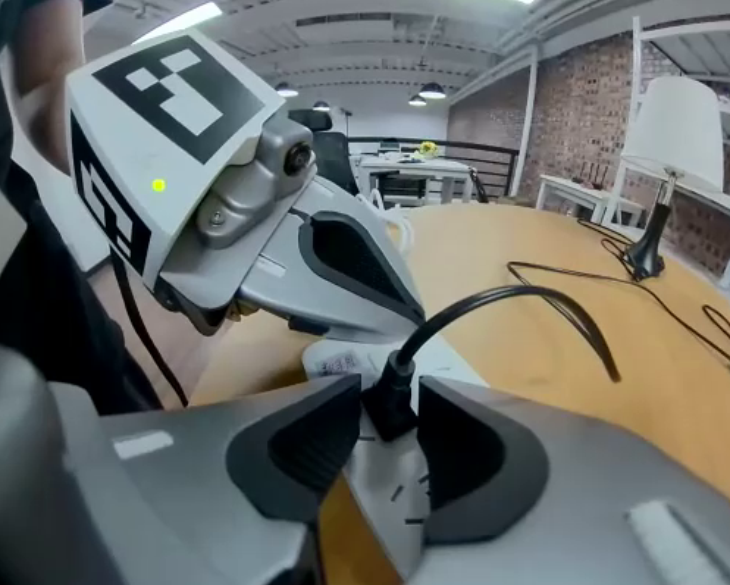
> Locate the black plug and estimate the distance from the camera (cm). Write 'null' for anything that's not in the picture.
<394, 394>, 8.0cm
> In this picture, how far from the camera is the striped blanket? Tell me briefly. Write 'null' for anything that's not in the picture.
null
